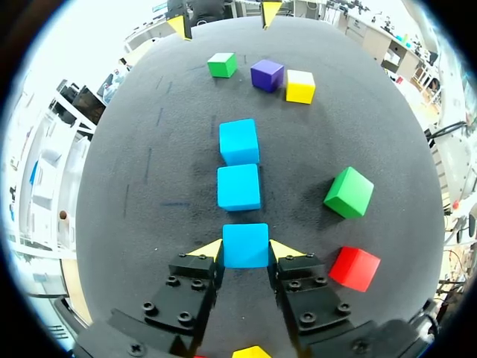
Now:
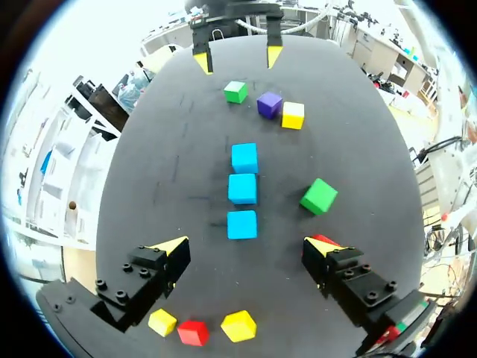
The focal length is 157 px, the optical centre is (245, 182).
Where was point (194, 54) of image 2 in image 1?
[169, 19]
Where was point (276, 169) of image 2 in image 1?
[284, 156]
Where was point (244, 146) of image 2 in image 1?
[237, 124]
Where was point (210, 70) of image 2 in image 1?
[188, 36]
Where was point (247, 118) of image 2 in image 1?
[238, 93]
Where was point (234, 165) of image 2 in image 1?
[224, 154]
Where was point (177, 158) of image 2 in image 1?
[149, 151]
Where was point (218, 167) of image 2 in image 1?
[201, 158]
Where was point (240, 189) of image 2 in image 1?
[235, 187]
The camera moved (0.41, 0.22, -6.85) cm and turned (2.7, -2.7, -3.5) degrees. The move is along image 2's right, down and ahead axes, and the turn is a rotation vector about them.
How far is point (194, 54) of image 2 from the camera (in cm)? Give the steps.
Match in image 1: (169, 19)
Lens distortion: too large to triangulate
Estimated depth ≈ 16.5 cm
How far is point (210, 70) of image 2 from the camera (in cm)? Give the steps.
Match in image 1: (188, 36)
Lens distortion: too large to triangulate
Estimated depth ≈ 18.8 cm
